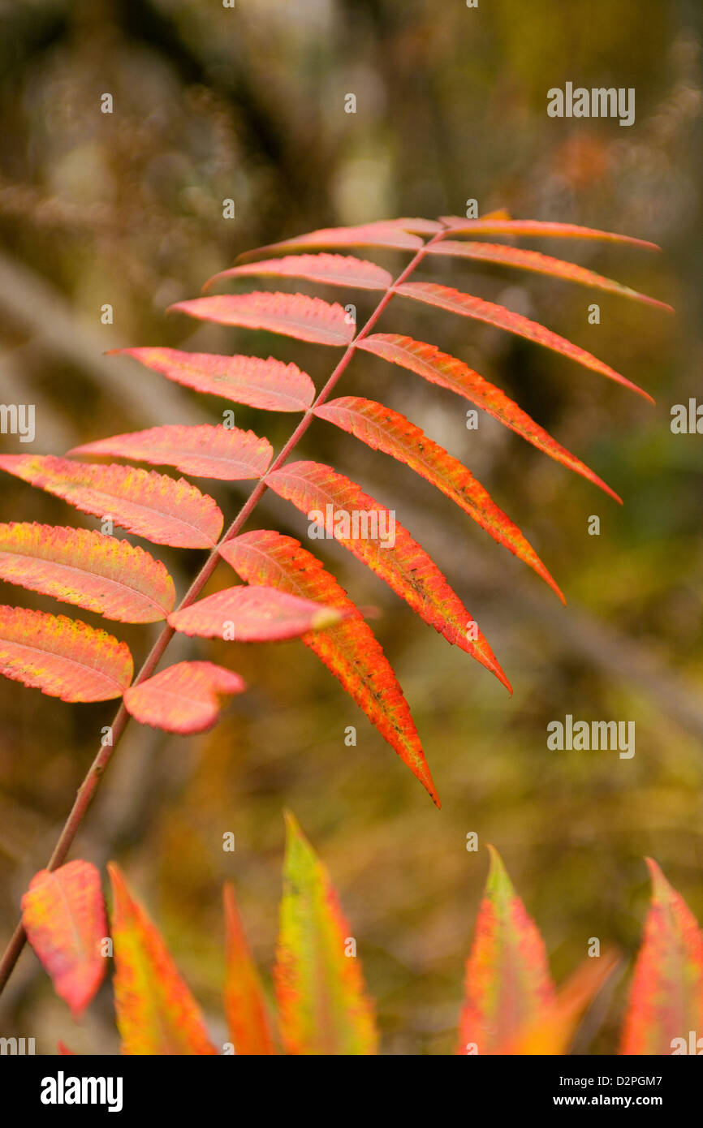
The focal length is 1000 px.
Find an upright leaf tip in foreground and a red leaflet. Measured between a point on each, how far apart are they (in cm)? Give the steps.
Upright leaf tip in foreground: pixel (317, 961), depth ≈ 23.2 cm
Red leaflet: pixel (338, 639), depth ≈ 27.2 cm
Offset across the image ≈ 7.2 cm
Depth offset = 27.2 - 23.2 = 4.0 cm
Straight-line distance = sqrt(offset across the image^2 + depth offset^2) = sqrt(7.2^2 + 4.0^2) = 8.2 cm
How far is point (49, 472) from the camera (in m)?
0.305
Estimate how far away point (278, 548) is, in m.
0.289
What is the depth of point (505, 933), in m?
0.230
